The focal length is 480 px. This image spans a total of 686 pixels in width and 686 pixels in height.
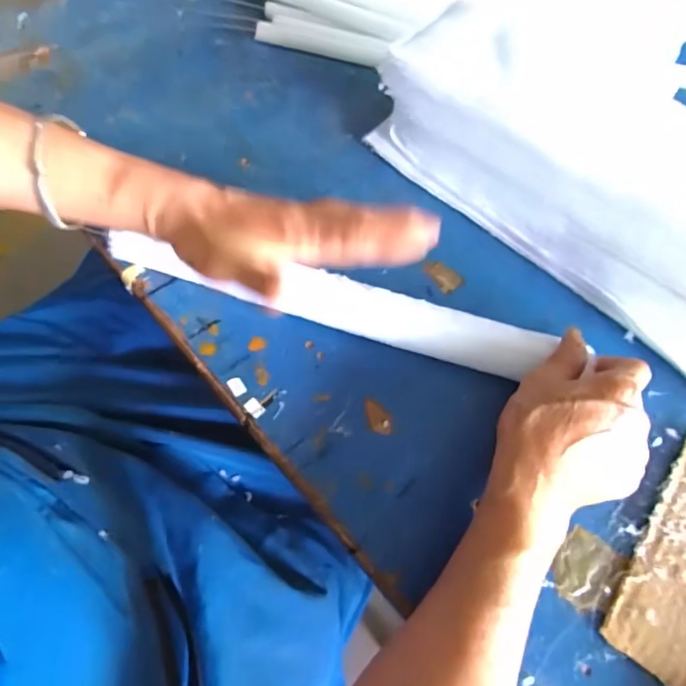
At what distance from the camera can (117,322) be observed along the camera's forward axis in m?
0.469

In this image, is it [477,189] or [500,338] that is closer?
[500,338]

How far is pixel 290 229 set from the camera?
10.98 inches

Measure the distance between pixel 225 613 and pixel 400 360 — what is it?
0.682ft

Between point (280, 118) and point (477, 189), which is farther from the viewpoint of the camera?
point (280, 118)

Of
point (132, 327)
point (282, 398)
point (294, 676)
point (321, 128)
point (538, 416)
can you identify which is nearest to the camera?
point (538, 416)

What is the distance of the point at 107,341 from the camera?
44.9 cm

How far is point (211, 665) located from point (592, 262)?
1.210ft

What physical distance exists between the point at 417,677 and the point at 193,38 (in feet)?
1.731

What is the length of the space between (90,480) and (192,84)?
1.111 ft

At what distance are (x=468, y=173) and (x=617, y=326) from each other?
0.158 m

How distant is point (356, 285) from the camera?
332mm

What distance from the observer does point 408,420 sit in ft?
1.021

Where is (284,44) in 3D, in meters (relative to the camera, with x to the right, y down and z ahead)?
(-0.055, -0.282, 0.457)

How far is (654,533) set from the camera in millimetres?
285

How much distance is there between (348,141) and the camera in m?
0.413

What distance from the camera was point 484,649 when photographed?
0.211m

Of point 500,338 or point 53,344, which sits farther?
point 53,344

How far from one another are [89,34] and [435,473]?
49.8 centimetres

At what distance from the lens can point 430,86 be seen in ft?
1.040

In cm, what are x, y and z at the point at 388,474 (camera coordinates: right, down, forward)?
(2.8, 8.0, 29.4)

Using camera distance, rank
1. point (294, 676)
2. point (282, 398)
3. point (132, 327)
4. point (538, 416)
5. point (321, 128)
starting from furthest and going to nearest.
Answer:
point (132, 327), point (321, 128), point (294, 676), point (282, 398), point (538, 416)

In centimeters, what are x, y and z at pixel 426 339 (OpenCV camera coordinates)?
(5.6, -0.2, 32.4)
